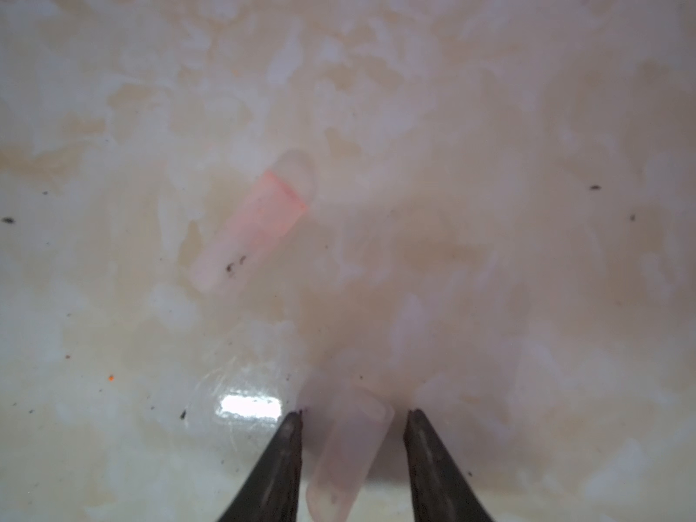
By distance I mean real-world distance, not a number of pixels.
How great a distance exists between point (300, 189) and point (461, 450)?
96 mm

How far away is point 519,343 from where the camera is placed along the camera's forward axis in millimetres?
92

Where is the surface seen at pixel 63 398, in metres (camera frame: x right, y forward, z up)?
(-0.097, 0.101, -0.044)

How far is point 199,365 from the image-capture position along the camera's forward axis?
0.10 meters

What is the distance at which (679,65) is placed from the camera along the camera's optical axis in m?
0.08

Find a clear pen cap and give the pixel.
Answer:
(347,451)

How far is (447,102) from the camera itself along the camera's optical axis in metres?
0.09

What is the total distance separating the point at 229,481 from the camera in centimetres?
10.1

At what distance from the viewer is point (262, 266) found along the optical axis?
0.09 metres

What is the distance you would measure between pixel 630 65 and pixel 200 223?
0.441 feet

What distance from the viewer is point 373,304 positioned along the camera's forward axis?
0.09m

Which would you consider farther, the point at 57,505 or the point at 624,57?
the point at 57,505

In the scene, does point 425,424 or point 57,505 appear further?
point 57,505

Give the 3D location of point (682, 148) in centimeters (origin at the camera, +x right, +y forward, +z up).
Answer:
(9.8, 8.4, 3.1)

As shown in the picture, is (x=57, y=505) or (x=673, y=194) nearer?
(x=673, y=194)

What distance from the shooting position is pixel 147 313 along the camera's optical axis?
0.10 meters

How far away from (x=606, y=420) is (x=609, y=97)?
3.68 inches
